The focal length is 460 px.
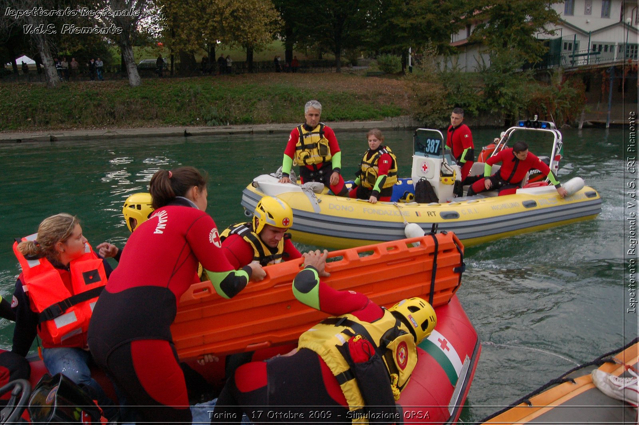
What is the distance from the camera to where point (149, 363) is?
2098mm

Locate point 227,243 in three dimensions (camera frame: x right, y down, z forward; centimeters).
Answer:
(-67, 22, 333)

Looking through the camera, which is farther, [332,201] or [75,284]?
[332,201]

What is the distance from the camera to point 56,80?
22.3 m

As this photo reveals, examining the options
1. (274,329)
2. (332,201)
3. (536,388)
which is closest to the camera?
(274,329)

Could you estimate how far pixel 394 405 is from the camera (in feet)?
7.41

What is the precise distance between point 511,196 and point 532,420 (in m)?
4.90

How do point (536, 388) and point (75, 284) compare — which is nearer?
point (75, 284)

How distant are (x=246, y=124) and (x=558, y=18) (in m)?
18.7

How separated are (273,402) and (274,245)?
144cm

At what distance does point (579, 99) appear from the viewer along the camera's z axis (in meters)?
21.7

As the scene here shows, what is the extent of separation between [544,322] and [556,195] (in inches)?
124

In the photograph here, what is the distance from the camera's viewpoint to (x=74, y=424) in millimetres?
2082

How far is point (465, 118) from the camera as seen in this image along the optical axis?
21484 mm

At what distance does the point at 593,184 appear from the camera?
33.4 ft

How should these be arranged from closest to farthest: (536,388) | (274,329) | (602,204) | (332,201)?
(274,329) → (536,388) → (332,201) → (602,204)

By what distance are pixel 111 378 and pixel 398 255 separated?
205cm

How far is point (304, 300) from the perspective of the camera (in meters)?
2.54

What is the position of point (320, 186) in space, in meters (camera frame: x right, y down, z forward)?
(0.01, -0.34, 5.94)

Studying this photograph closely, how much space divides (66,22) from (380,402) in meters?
23.8

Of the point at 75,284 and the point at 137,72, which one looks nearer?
the point at 75,284

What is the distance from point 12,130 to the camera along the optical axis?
19.1 m

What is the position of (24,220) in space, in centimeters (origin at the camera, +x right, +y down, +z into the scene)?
(-503, 13, 780)
